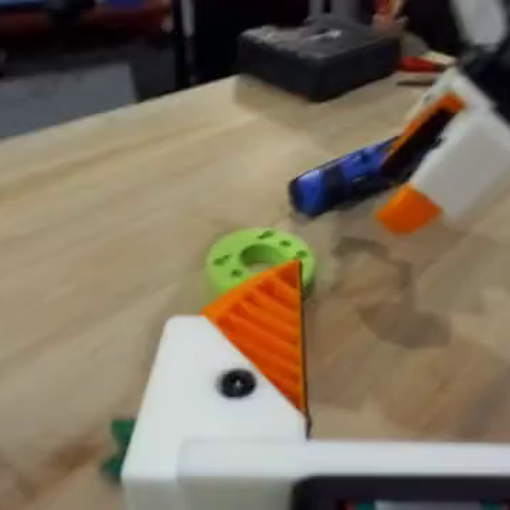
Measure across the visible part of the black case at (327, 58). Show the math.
Physical size ≈ 26.3 cm
Edges: (238, 58), (398, 58)
Apparent size = 398 - 238 = 160 px
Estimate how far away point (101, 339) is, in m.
0.36
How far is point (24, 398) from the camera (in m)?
0.32
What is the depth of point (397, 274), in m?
0.46
